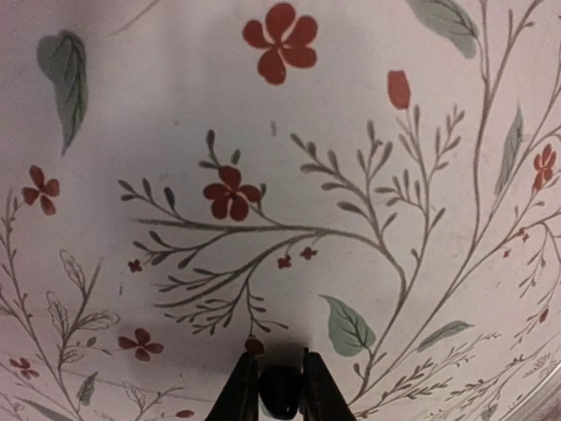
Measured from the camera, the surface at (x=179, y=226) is 7.3 cm away.
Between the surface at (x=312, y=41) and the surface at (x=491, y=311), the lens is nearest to the surface at (x=312, y=41).
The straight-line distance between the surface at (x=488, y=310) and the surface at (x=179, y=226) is 11.8 cm.
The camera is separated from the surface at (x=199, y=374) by 9.4 cm.
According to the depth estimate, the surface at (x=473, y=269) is 9.3 cm from the camera.
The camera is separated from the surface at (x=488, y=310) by 10.5 cm.
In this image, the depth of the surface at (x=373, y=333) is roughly 9.7 cm.
